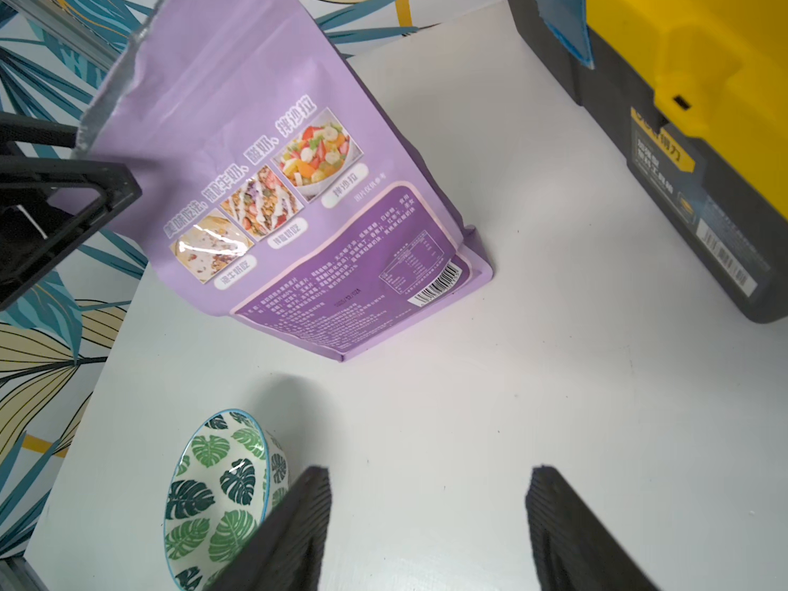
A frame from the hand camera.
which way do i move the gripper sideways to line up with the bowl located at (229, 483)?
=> Left
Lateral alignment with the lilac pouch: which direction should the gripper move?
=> Left
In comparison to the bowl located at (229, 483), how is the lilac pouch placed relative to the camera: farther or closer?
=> Closer
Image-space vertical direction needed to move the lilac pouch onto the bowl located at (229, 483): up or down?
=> Down
